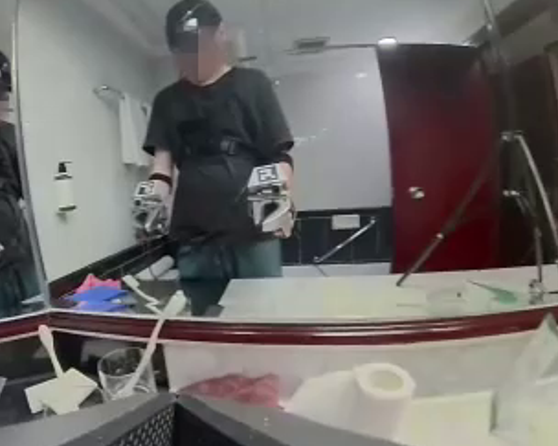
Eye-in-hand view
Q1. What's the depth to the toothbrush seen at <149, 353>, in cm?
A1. Approx. 32.2 cm

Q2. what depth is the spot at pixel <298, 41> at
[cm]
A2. Approx. 191.1 cm

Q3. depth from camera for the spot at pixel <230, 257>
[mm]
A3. Approx. 976 mm

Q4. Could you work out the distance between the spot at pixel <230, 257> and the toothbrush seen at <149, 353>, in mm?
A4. Approx. 656 mm

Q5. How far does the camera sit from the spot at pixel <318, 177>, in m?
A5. Approx. 2.490 m

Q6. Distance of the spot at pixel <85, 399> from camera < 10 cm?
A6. No

